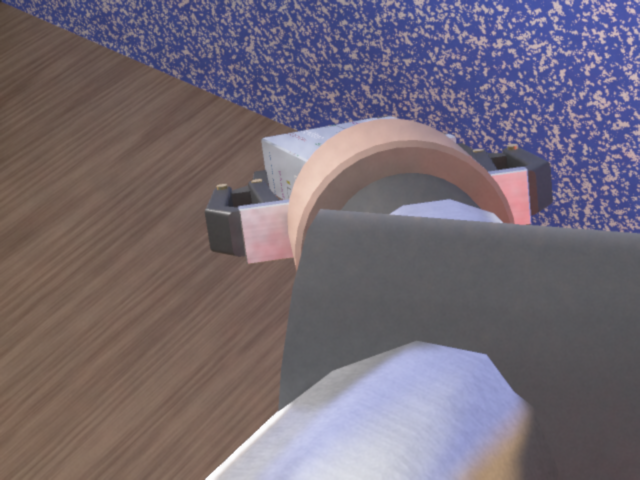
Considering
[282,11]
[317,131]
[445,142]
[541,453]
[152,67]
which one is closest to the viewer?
[541,453]

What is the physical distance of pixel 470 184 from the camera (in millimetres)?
385

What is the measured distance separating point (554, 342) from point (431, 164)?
157 mm

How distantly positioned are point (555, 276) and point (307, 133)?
326 millimetres

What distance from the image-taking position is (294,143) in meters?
0.536

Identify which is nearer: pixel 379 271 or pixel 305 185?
pixel 379 271

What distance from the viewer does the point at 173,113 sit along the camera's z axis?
785 millimetres

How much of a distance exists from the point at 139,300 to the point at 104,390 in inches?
2.65

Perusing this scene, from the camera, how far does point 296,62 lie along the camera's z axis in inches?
28.52

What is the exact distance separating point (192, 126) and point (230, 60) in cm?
5.2

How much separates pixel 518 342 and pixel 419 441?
1.40 inches

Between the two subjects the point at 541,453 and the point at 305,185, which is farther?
the point at 305,185

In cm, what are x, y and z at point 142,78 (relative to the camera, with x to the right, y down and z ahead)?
(-12.9, -11.7, 81.8)

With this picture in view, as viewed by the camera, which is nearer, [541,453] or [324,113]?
[541,453]

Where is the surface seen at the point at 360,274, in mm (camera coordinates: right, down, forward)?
(9, 7, 246)

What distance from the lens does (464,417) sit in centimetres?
22.0

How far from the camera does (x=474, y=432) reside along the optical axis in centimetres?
21.9

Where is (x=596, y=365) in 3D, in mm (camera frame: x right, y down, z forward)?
(56, 26, 230)

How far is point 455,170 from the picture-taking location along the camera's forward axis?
38.4 centimetres

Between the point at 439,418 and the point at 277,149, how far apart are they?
331mm

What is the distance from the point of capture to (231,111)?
2.571 ft

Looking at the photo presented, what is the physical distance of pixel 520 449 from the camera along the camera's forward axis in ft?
0.733

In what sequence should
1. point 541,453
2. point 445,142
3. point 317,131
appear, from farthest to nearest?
point 317,131 → point 445,142 → point 541,453
